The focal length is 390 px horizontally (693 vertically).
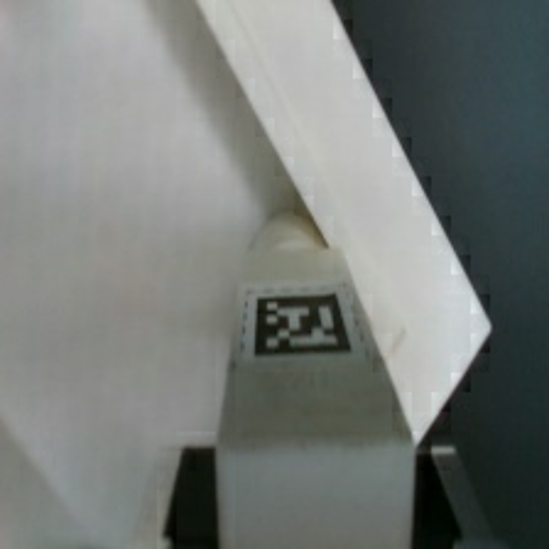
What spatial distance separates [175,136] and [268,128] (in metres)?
0.043

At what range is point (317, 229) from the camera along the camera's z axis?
13.2 centimetres

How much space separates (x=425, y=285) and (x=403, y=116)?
0.039 m

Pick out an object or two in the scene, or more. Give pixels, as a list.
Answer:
- leg (302, 393)

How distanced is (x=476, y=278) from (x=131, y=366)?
0.136 metres

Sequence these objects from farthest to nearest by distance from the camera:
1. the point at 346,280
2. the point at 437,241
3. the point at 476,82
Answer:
the point at 476,82 > the point at 437,241 > the point at 346,280

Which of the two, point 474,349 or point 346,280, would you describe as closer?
point 346,280

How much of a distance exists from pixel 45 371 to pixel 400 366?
0.438ft

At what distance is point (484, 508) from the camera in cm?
16.8

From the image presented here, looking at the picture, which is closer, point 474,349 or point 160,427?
point 474,349

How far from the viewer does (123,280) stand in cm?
14.7

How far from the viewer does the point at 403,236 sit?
0.389 feet

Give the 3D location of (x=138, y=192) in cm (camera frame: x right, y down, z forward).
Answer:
(-5.1, -1.6, 14.2)

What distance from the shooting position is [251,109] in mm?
138

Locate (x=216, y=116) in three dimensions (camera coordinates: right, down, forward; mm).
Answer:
(-22, -31, 138)

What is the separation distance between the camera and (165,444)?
6.23 inches

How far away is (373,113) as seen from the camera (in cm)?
11.3

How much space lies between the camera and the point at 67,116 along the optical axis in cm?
13.7
